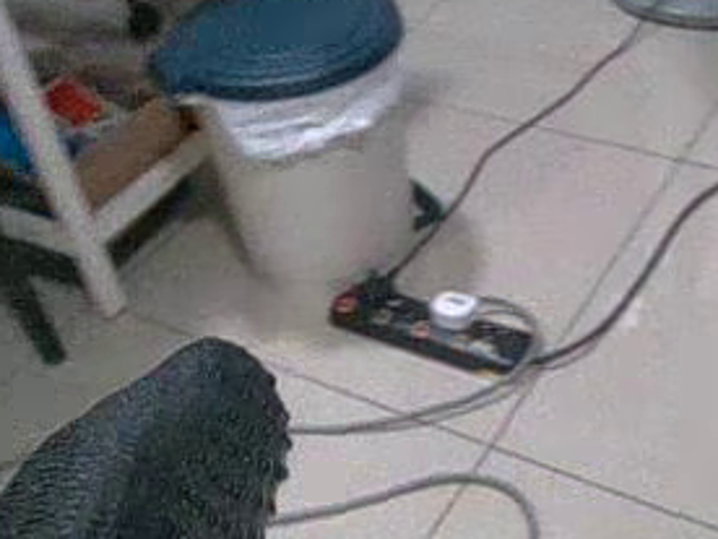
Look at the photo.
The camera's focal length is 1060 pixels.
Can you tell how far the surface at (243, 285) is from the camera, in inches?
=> The surface at (243, 285) sits about 52.4 inches away.
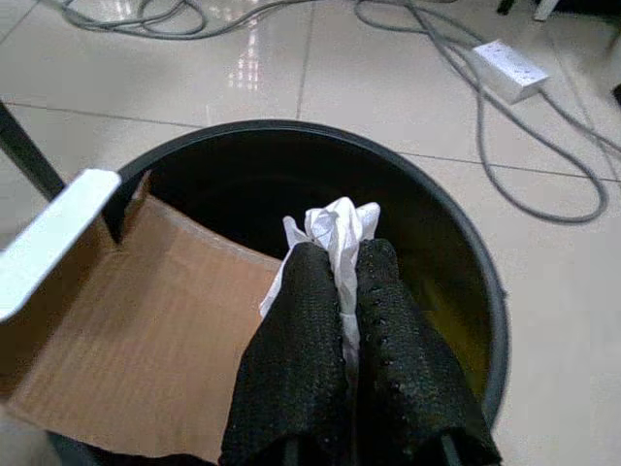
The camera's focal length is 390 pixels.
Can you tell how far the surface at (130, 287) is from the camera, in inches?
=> The surface at (130, 287) sits about 9.1 inches away.
